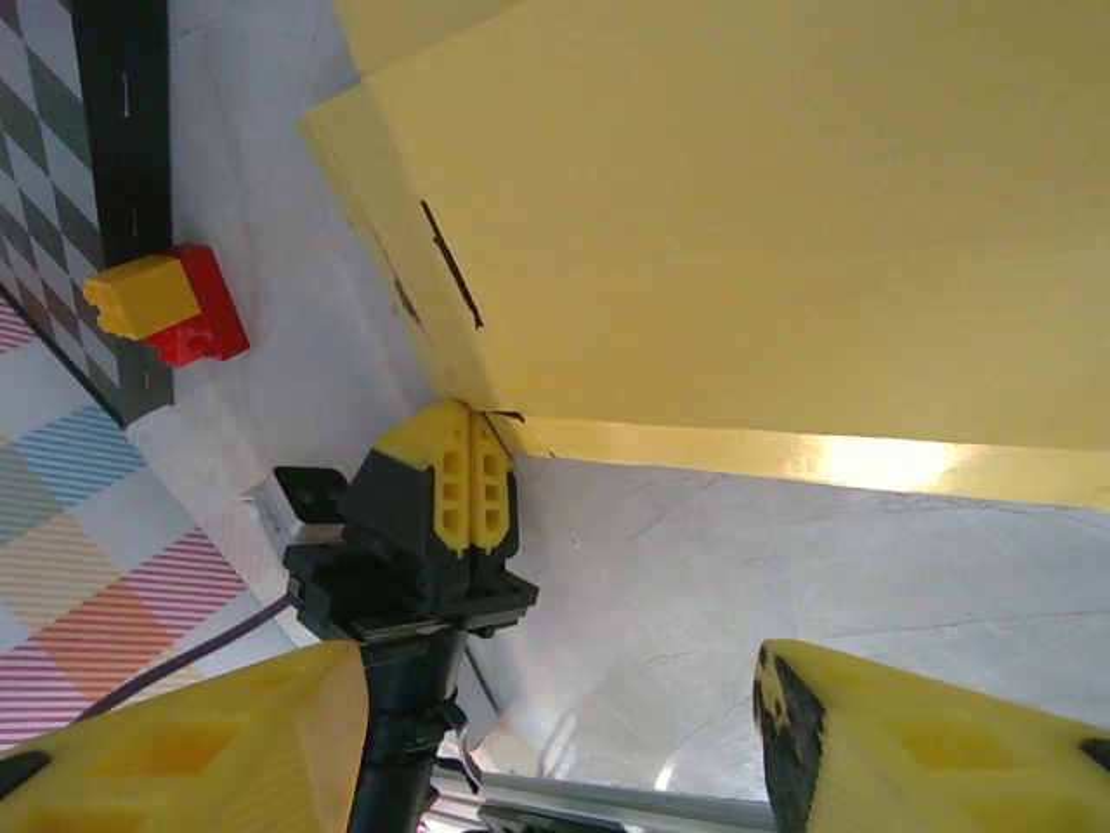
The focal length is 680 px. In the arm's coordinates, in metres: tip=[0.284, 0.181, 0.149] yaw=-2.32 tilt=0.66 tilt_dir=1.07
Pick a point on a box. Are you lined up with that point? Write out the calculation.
Box: at (781, 209)
Going straight down, the gripper lands at: (849, 324)
Error right in the image ~ -0.022 m
Error up in the image ~ 0.027 m
Image right, in the arm's axes = (cos(yaw), sin(yaw)) = (cos(-2.32), sin(-2.32)) = (-0.681, -0.732)
Image up, in the arm's axes = (-sin(yaw), cos(yaw)) = (0.732, -0.681)
Move = error right * image right + error up * image up = -0.022 * (-0.681, -0.732) + 0.027 * (0.732, -0.681) = (0.035, -0.002) m
Target = tip + move = (0.284, 0.181) + (0.035, -0.002) = (0.319, 0.179) m
Distance to move = sqrt(0.035**2 + (-0.002)**2) = 0.035 m
Lined up (within 0.02 m)? 0.035 >= 0.02, so no
